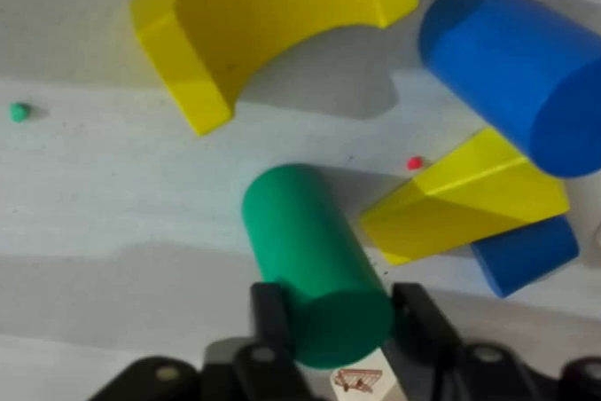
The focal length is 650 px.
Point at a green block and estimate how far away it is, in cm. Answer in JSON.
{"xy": [306, 233], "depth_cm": 17.1}
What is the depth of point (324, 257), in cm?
16.3
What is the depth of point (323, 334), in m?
0.16
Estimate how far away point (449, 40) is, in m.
0.17
